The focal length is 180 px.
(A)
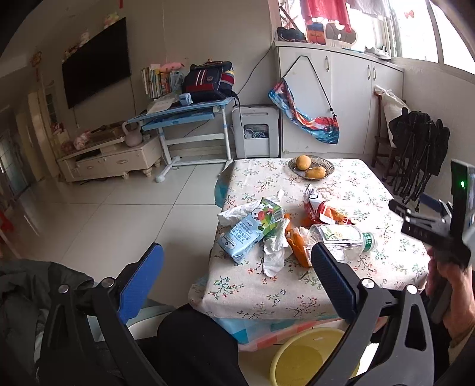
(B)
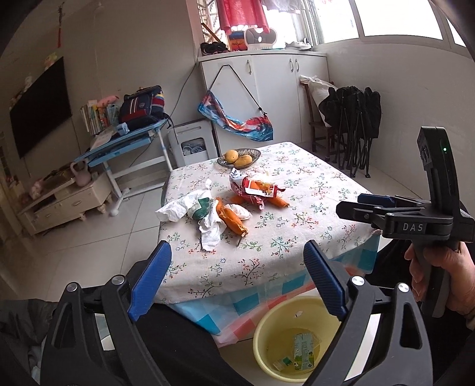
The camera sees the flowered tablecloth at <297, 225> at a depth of 12.9 inches.
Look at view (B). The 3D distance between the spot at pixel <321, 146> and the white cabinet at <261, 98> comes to 27.6 inches.
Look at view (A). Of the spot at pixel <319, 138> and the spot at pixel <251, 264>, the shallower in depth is the spot at pixel <251, 264>.
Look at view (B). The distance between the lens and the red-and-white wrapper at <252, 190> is 15.8 inches.
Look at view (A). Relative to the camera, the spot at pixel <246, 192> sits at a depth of 19.4 inches.
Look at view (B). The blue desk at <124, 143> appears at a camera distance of 42.9 inches.
